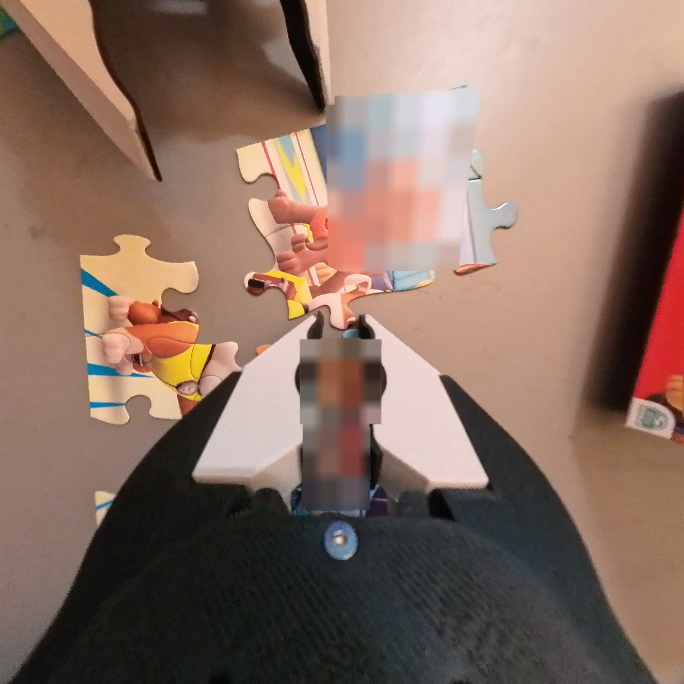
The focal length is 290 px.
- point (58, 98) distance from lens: 14 cm
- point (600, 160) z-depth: 15 cm
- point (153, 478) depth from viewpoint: 6 cm
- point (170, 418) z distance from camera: 16 cm
